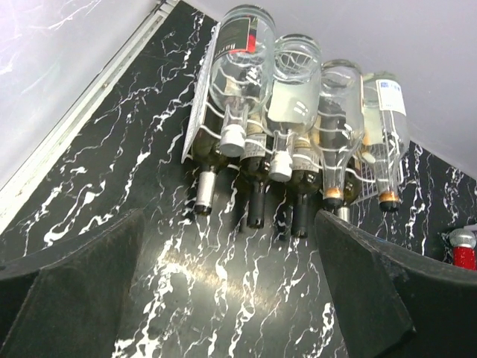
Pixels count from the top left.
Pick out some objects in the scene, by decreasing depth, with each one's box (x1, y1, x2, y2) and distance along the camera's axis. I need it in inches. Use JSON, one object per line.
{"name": "red bottle", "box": [449, 229, 477, 271], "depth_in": 26.2}
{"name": "dark wine bottle", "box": [336, 157, 361, 222], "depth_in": 21.7}
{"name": "dark wine bottle", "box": [287, 136, 323, 239], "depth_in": 20.9}
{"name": "clear glass bottle", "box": [311, 60, 364, 210], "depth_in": 20.4}
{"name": "clear glass bottle", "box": [266, 34, 321, 182], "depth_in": 20.1}
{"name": "dark wine bottle", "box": [240, 113, 274, 229], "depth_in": 20.0}
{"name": "clear glass bottle", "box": [358, 72, 410, 212], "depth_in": 19.9}
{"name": "dark wine bottle", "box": [191, 108, 230, 216], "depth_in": 19.1}
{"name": "white wire bottle rack", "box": [183, 23, 404, 202], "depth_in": 17.3}
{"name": "clear glass bottle", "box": [209, 5, 276, 157], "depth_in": 15.4}

